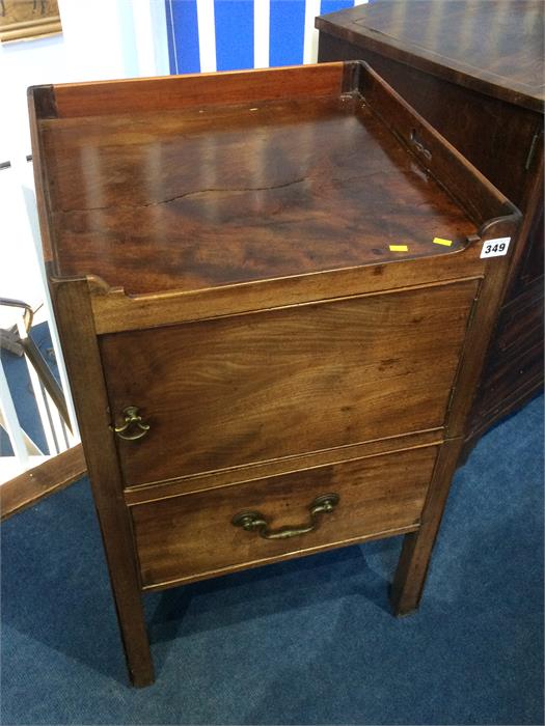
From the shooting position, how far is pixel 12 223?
2.08m

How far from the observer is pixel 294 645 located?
1.13m

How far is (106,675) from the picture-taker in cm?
108

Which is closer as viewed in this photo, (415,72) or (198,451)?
(198,451)

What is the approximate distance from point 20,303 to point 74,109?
62 cm

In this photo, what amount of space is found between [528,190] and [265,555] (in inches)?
25.6

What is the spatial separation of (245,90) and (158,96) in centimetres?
14

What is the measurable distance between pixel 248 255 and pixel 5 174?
708 mm

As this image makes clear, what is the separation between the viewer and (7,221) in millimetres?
2084

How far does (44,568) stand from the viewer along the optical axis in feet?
4.06

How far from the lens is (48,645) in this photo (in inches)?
44.1

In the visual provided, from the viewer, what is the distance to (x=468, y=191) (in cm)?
75

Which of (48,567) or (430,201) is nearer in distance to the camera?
(430,201)

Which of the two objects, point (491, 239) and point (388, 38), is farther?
point (388, 38)

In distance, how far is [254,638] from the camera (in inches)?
44.8

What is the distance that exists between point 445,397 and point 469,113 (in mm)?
448

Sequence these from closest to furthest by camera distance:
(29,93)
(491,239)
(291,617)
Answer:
(491,239) < (29,93) < (291,617)

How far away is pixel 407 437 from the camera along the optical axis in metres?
0.86

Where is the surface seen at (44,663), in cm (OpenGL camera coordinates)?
(-39, -51, -110)

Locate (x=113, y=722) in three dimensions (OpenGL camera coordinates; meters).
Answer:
(-0.25, -0.57, -1.02)

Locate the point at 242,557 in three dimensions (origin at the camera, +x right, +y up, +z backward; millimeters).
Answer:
(-44, -282, -935)

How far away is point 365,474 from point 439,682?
0.45 m

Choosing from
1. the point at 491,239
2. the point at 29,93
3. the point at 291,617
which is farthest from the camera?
the point at 291,617
